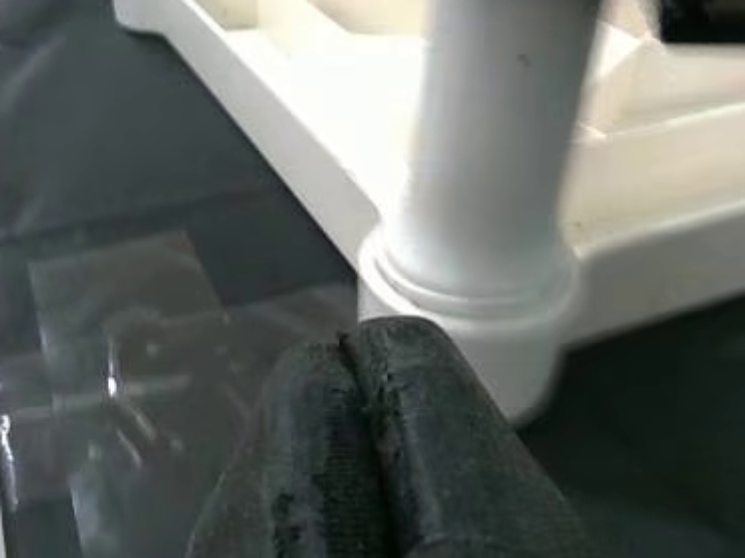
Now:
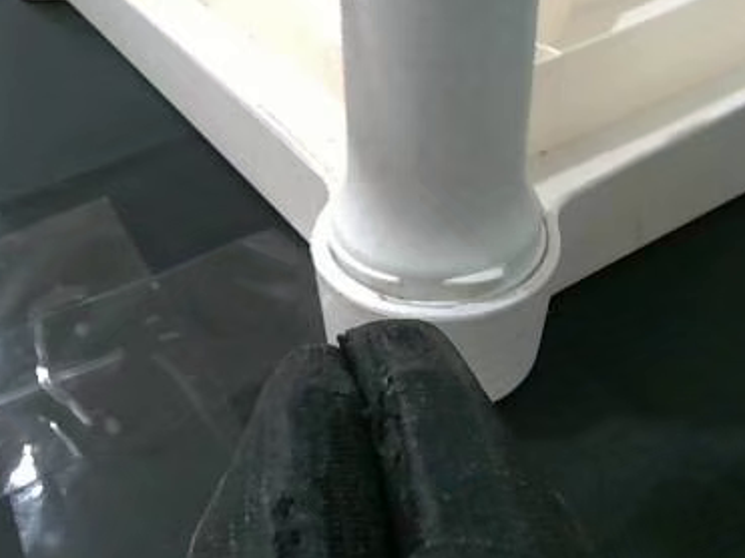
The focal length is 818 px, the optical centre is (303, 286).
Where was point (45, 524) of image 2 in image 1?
[103, 526]
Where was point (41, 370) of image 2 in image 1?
[110, 381]
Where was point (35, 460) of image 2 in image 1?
[98, 464]
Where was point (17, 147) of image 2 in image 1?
[103, 173]
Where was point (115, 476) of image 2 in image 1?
[174, 490]
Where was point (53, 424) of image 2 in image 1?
[118, 432]
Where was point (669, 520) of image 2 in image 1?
out of view
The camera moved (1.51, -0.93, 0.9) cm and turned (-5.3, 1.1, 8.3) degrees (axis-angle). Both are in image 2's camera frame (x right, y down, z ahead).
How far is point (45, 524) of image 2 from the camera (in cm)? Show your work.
Match in image 1: (103, 526)
Lens distortion: small
Without the rotation = (103, 526) rotated by (5.3, -1.1, -8.3) degrees = (122, 474)
Shift in x = 122 - 45 = 77 px
Pixels from centre = 122 - 303 = -181 px
Depth = (focal length × move right - pixels from centre × move ahead) / shift = (818 × 1.51 - (-181) × 0.9) / 77 = (1235.18 - (-162.9)) / 77 = 1398.08 / 77 = 18.2 cm
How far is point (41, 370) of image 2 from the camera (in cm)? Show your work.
Match in image 1: (110, 381)
Lens distortion: small
Without the rotation = (110, 381) rotated by (5.3, -1.1, -8.3) degrees = (105, 333)
Shift in x = 105 - 41 = 64 px
Pixels from centre = 105 - 303 = -198 px
Depth = (focal length × move right - pixels from centre × move ahead) / shift = (818 × 1.51 - (-198) × 0.9) / 64 = (1235.18 - (-178.2)) / 64 = 1413.38 / 64 = 22.1 cm
